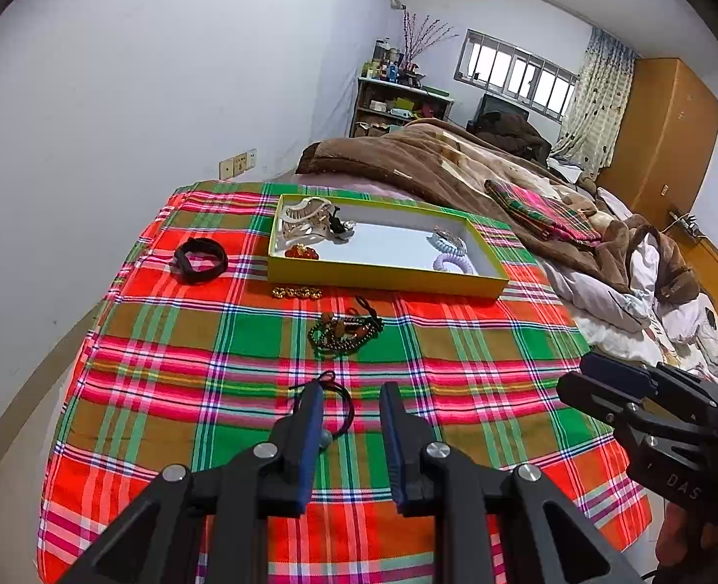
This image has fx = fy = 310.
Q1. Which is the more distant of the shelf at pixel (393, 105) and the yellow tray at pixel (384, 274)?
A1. shelf

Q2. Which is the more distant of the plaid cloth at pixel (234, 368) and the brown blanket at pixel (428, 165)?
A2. brown blanket

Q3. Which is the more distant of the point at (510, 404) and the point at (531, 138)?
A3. point at (531, 138)

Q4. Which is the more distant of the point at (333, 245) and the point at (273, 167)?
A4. point at (273, 167)

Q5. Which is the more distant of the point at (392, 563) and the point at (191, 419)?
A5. point at (191, 419)

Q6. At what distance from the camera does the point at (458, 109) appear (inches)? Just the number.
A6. 86.8

